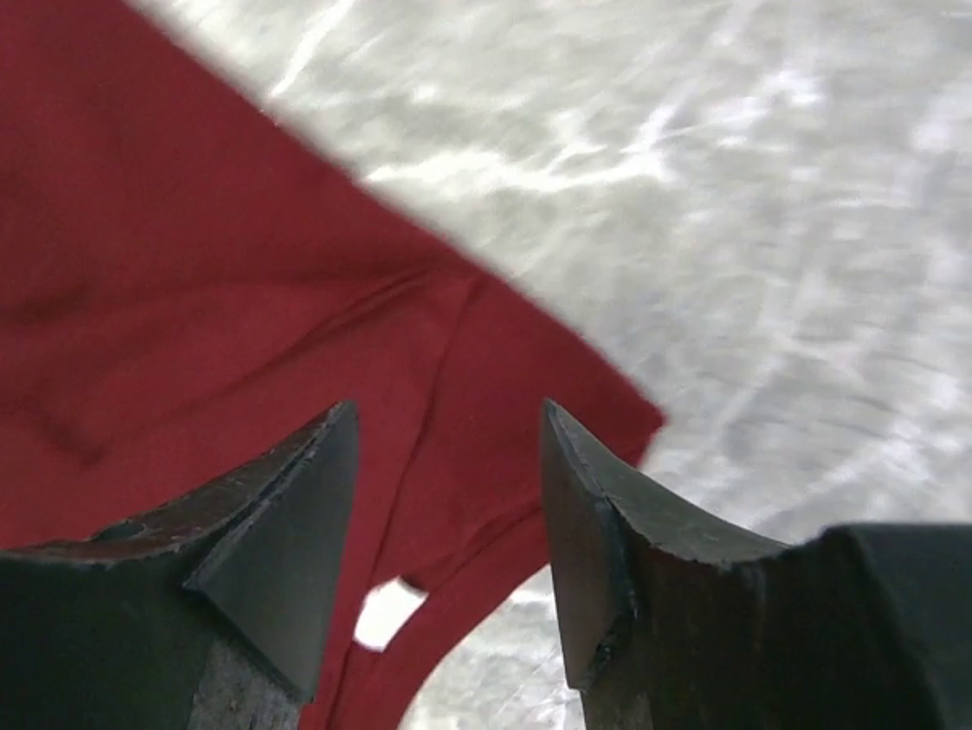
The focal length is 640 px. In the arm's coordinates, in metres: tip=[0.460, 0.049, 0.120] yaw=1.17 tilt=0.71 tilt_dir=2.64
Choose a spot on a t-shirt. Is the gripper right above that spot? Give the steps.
T-shirt: pixel (181, 278)
Where the gripper would land: (435, 343)
Offset right in the picture ~ -0.093 m
Offset up in the picture ~ 0.026 m
Picture right, in the arm's axes = (cos(yaw), sin(yaw)) = (cos(1.17), sin(1.17)) = (0.390, 0.921)
Picture up, in the arm's axes = (-sin(yaw), cos(yaw)) = (-0.921, 0.390)
Move = offset right * picture right + offset up * picture up = -0.093 * (0.390, 0.921) + 0.026 * (-0.921, 0.390) = (-0.060, -0.076) m
New position = tip + move = (0.460, 0.049) + (-0.060, -0.076) = (0.400, -0.027) m
Distance to move = sqrt((-0.060)**2 + (-0.076)**2) = 0.097 m
Lined up (within 0.02 m)? 0.097 >= 0.02, so no
